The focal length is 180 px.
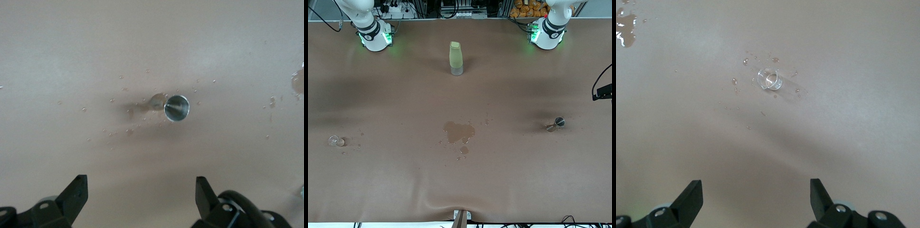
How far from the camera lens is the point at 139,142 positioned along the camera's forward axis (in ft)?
1.452

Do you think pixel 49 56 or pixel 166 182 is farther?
pixel 166 182

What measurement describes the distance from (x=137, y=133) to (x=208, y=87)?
0.213 metres

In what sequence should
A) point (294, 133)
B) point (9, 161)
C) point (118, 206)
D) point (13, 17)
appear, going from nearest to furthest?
point (13, 17)
point (9, 161)
point (118, 206)
point (294, 133)

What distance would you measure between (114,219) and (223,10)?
580 millimetres

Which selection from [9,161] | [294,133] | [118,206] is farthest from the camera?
[294,133]

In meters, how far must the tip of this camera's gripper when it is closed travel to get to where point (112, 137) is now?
0.273

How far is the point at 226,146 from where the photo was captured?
0.508 metres

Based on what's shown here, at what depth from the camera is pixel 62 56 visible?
37.1 centimetres

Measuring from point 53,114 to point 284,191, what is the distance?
71.5 cm

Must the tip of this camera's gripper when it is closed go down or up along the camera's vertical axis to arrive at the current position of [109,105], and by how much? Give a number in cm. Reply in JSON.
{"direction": "up", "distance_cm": 8.5}

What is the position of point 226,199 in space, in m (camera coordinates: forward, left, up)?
(0.130, -0.052, -0.059)

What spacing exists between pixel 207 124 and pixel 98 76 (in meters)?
0.292

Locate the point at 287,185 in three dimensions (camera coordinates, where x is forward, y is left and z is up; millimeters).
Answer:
(593, -436, -225)

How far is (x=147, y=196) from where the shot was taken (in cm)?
47.2

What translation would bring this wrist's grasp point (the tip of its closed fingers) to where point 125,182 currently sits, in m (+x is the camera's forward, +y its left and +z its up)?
(0.286, 0.058, -0.101)

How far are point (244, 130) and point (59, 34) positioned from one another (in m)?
0.510

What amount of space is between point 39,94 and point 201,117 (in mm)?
372

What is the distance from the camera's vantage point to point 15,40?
0.347 metres

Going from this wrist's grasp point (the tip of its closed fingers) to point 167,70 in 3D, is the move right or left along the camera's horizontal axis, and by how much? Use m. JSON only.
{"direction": "right", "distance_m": 0.043}

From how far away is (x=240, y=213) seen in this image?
104mm

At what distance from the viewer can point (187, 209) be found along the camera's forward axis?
509 millimetres

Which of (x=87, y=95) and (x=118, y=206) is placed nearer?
(x=87, y=95)

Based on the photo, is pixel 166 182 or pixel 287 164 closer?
pixel 166 182

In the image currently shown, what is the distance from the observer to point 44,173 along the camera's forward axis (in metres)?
0.400

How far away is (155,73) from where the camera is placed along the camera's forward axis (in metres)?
0.425

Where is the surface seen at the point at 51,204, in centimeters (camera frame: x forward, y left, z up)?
(10.6, 5.9, -5.1)
